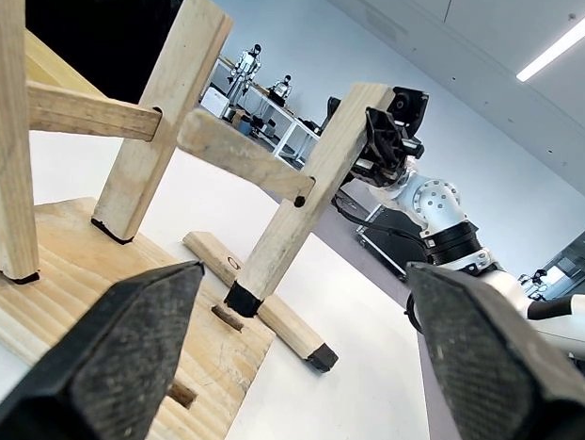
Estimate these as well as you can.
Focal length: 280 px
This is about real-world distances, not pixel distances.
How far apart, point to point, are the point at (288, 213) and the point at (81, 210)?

19.4 centimetres

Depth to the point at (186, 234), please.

39.4 centimetres

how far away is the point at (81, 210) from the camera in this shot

27.3 centimetres

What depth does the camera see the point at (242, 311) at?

25.6 centimetres

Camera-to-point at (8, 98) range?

12.7 centimetres

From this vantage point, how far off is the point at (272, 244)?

26.4 centimetres

